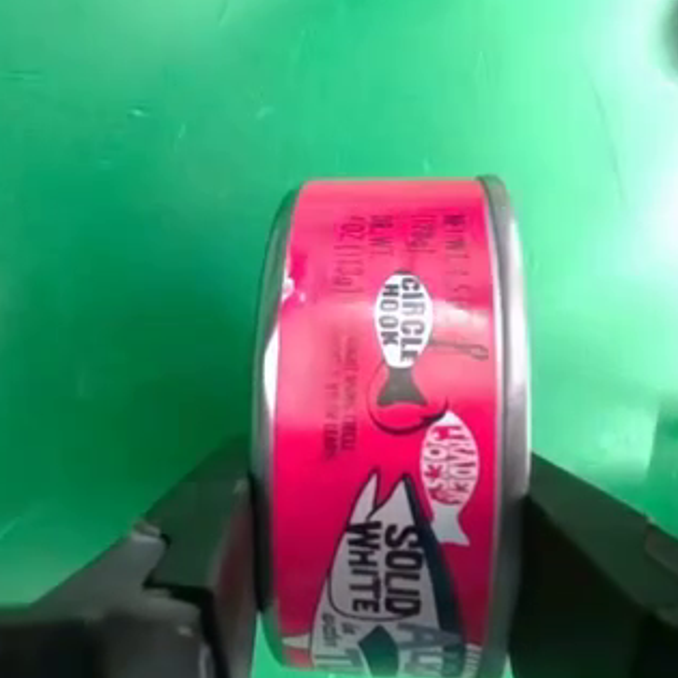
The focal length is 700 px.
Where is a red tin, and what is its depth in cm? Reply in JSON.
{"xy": [388, 440], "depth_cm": 8.5}
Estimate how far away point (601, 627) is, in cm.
6.6
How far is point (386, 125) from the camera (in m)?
0.201
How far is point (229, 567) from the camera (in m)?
0.072
